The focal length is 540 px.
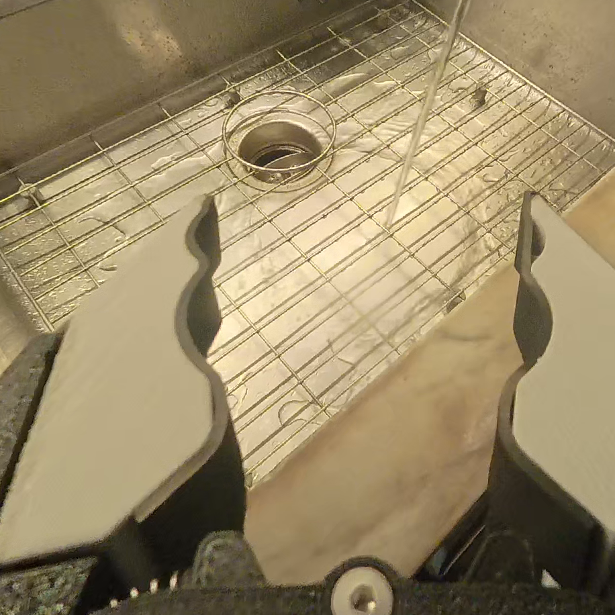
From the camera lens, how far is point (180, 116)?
23.61 inches

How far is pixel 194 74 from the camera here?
60.6 centimetres

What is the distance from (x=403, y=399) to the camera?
0.273 m

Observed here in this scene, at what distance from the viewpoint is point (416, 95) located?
0.607 meters

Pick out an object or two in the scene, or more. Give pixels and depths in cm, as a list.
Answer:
- steel sink (85, 43): 50.6 cm
- grid (329, 307): 49.2 cm

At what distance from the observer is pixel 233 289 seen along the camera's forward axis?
50.5cm
